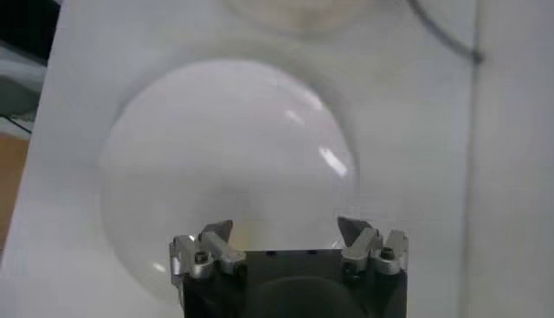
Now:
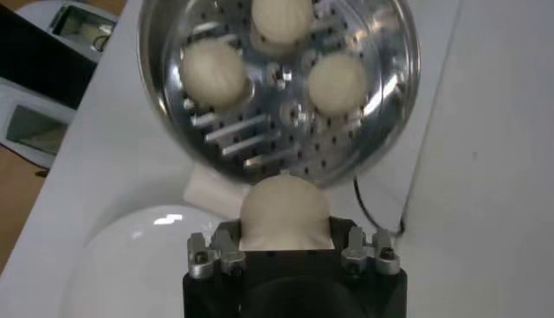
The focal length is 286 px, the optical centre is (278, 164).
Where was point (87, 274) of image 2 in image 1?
[123, 162]
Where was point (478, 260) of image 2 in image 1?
out of view
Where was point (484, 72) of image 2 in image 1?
out of view
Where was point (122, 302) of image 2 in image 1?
[172, 194]
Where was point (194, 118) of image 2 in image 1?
out of view
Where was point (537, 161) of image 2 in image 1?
out of view
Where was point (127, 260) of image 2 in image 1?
[167, 142]
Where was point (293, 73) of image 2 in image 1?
out of view
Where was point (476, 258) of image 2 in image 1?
out of view
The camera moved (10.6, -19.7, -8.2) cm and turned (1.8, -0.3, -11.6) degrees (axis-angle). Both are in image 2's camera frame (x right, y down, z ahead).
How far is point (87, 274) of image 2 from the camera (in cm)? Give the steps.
In image 1: (123, 162)
Lens distortion: small
With the camera's turn undone = (123, 162) rotated by (-1.8, 0.3, 11.6) degrees = (128, 140)
Shift in y = 140 - 274 = -134 px
Pixels from centre = 140 - 164 = -24 px
Depth = (focal length * move down - pixels from centre * move ahead) / shift = (286 * (-19.7) - (-24) * (-8.2)) / (-134) = (-5634.2 - 196.8) / (-134) = -5831 / (-134) = 43.5 cm
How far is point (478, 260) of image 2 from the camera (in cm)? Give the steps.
In image 1: out of view, so can't triangulate
Depth ≈ 36.6 cm
